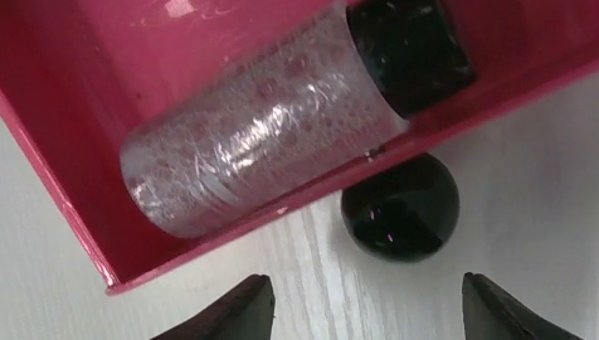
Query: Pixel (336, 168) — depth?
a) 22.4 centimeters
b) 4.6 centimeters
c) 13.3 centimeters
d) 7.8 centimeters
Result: c)
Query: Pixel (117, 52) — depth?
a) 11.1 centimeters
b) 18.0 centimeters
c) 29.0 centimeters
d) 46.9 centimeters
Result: b)
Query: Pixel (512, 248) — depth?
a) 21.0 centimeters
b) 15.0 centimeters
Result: b)
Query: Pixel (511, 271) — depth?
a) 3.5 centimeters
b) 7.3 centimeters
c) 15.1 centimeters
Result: c)
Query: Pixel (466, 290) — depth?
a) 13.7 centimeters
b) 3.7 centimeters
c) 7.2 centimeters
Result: a)
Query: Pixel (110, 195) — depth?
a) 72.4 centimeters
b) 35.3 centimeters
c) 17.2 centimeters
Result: c)
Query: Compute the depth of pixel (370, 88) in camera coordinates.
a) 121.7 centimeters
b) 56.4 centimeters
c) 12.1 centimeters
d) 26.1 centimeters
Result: c)
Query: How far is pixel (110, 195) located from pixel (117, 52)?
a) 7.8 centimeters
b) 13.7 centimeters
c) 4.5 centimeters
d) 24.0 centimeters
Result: c)
